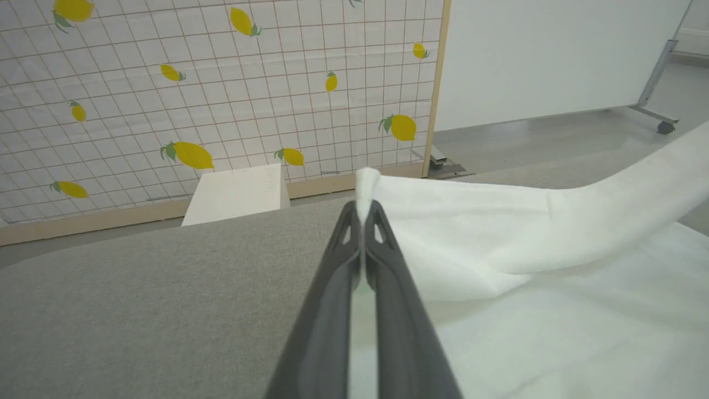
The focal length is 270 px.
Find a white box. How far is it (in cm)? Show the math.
Position in the image: (235, 192)
Edge pixels: (191, 200), (285, 183)
Apparent span = sqrt((285 - 191)**2 + (200 - 183)**2) = 96 px
Physical span ~ 23.9 cm
Depth = focal length * physical span / apparent span = 270 * 23.9 / 96 = 67.2 cm
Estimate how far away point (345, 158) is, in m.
0.843
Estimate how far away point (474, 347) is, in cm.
18.4
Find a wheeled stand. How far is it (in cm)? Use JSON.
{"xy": [554, 55], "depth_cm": 97.3}
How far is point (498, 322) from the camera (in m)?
0.195
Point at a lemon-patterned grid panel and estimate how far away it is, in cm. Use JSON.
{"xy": [221, 83], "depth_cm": 64.3}
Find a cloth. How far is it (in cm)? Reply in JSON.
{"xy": [498, 233], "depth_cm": 19.2}
